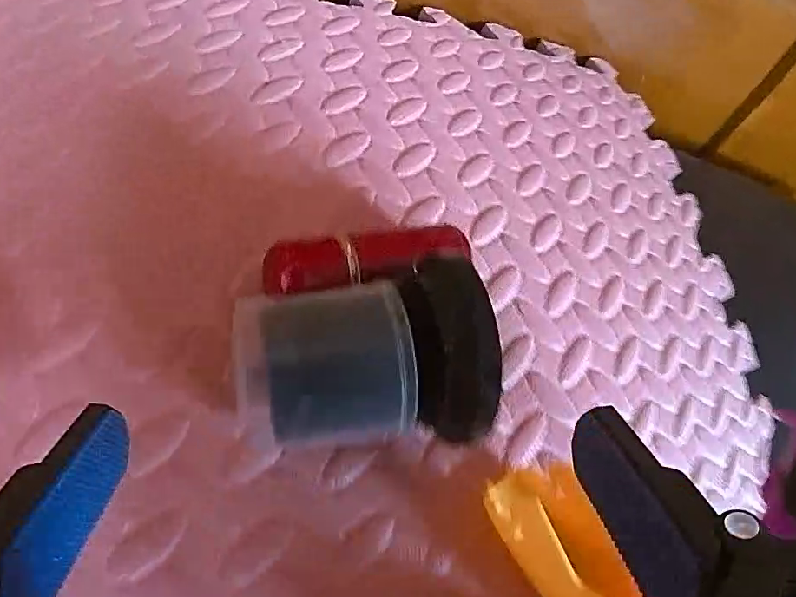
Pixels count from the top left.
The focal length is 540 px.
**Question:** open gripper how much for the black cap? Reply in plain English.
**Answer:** Close to 0.9 inches.

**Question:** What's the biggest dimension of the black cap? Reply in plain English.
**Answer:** It comes to about 2.1 inches.

